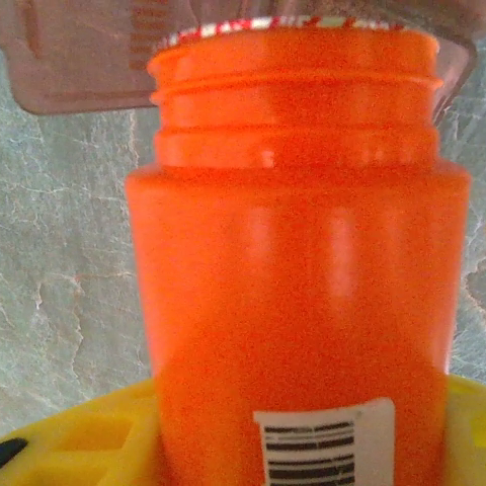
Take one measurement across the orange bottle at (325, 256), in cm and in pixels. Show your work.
Real size ~ 4.8 cm
Edge pixels: (137, 256), (460, 256)
Apparent size = 460 - 137 = 323 px
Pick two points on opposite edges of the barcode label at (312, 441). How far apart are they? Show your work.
Real size ~ 2.0 cm
Edge pixels: (261, 441), (394, 441)
Apparent size = 394 - 261 = 133 px
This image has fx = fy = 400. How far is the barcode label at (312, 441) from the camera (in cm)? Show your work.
Depth = focal length * real size / apparent size = 400 * 2.0 / 133 = 6.0 cm
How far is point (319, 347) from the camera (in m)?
0.052
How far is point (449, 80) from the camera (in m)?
0.091
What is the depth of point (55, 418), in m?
0.066
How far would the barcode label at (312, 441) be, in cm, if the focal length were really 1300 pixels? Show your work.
Depth = focal length * real size / apparent size = 1300 * 2.0 / 133 = 19.5 cm
